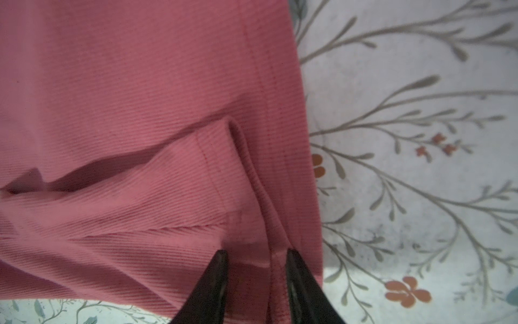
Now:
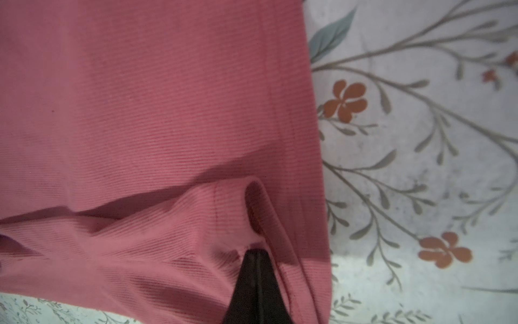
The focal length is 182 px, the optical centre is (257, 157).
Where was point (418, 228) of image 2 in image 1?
[381, 273]
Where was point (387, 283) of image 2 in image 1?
[361, 320]
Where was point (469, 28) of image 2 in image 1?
[399, 115]
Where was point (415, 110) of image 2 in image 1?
[366, 176]
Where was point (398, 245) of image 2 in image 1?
[367, 288]
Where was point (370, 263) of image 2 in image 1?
[344, 303]
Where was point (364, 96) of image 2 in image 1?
[322, 165]
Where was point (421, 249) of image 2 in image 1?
[387, 291]
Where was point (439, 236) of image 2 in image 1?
[401, 279]
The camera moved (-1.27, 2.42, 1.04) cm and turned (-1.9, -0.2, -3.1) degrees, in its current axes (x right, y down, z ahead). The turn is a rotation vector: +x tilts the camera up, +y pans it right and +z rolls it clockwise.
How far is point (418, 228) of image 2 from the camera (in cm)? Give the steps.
Same point in image 1: (381, 273)
Lens distortion: small, but non-square pixels can throw off triangulation
Estimated depth ≈ 8.0 cm
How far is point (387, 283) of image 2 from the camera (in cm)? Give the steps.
Same point in image 1: (361, 320)
Lens distortion: small, but non-square pixels can throw off triangulation
Estimated depth ≈ 9.2 cm
